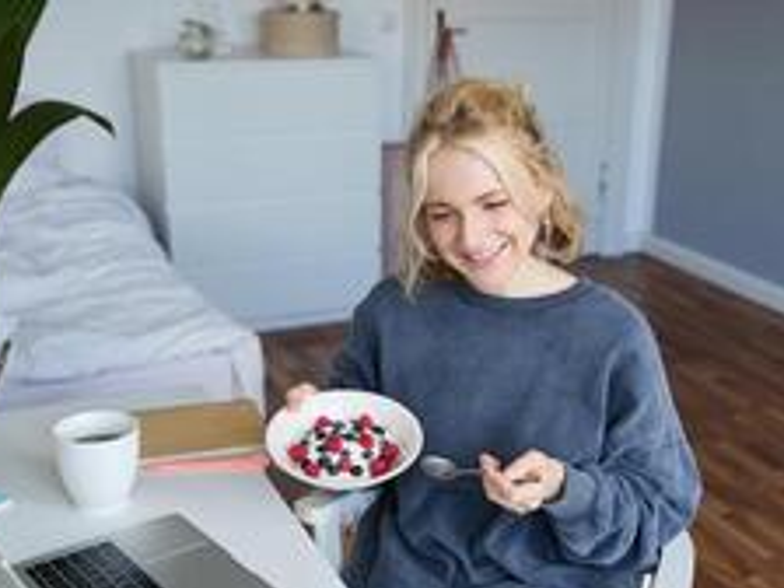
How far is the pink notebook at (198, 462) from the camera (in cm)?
132.5
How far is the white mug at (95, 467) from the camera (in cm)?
120.6
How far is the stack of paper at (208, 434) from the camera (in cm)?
137.3
